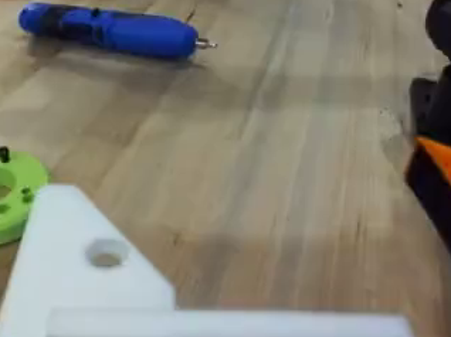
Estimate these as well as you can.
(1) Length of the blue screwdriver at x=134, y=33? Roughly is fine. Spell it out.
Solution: twenty-three centimetres
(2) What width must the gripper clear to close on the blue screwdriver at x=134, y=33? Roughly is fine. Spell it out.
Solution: four centimetres
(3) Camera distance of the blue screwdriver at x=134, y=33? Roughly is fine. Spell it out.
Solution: fifty-six centimetres
